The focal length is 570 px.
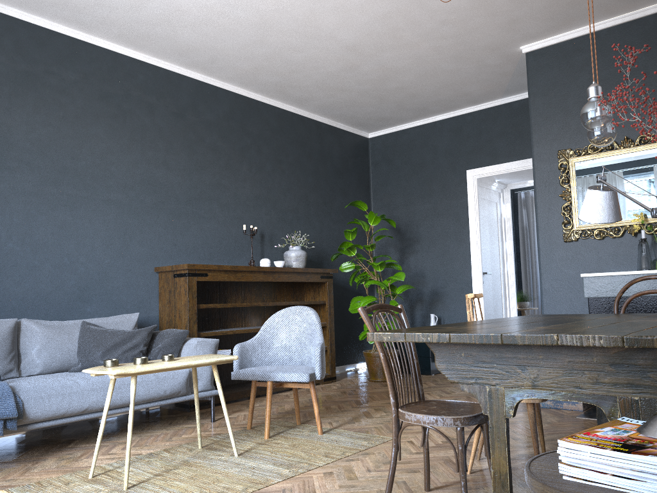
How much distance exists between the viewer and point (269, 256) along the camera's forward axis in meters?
5.89

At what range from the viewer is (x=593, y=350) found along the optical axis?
165 cm

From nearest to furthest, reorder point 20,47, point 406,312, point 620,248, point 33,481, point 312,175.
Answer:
point 33,481 < point 20,47 < point 620,248 < point 312,175 < point 406,312

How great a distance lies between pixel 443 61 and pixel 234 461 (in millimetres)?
3959

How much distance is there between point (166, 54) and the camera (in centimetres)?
490

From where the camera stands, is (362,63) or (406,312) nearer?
(362,63)

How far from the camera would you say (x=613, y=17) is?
4.49 metres

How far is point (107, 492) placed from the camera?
259cm

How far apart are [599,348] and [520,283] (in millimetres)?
9744

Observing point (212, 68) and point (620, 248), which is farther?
point (212, 68)

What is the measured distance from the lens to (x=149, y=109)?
490 cm

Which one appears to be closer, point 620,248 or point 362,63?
point 620,248

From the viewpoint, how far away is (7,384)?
3.09 metres

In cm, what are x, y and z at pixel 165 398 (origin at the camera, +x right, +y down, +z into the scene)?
(-109, 96, 379)

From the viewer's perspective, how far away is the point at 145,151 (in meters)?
4.85

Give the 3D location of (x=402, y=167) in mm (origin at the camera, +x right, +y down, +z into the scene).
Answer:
(925, -1094, 7099)

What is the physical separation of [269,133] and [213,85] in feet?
2.64

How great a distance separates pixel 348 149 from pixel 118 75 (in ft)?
10.2

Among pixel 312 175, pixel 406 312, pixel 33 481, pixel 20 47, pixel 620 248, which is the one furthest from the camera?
pixel 406 312

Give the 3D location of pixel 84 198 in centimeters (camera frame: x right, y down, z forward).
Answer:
(-189, -44, 439)

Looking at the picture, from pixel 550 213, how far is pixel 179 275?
10.3 feet

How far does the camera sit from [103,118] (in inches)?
180

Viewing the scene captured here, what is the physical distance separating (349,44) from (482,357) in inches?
144
